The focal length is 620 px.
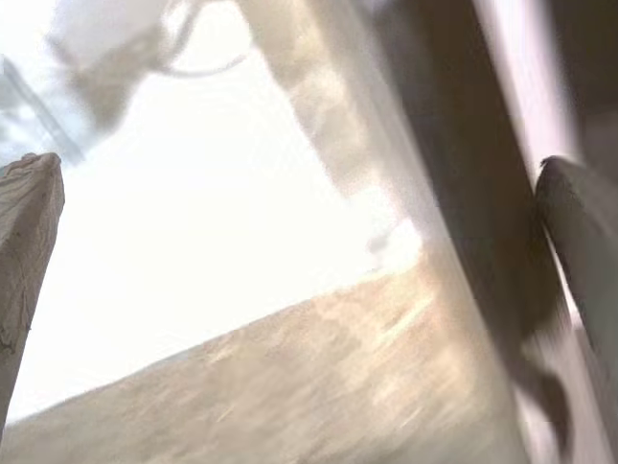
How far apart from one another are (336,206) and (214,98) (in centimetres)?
17.8

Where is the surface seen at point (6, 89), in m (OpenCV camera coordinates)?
(-0.276, -0.129, 0.535)

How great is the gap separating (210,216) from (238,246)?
0.049m

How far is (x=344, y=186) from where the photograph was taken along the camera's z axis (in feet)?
2.148

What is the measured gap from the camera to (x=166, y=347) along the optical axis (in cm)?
73.3

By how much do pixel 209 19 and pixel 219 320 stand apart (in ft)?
1.137

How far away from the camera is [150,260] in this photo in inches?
26.09

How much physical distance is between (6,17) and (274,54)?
23.5 centimetres

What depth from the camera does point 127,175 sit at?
604mm

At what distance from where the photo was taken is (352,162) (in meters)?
0.640

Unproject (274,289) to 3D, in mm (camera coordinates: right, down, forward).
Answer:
(-43, 65, 711)

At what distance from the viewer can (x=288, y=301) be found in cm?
72.6

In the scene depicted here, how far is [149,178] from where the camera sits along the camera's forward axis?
60.9 cm

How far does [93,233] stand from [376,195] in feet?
0.985

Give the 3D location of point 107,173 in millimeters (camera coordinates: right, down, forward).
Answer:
(-202, -59, 599)

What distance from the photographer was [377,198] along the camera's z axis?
670mm

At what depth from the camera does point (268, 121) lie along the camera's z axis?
59.8cm

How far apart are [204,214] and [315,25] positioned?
0.724ft
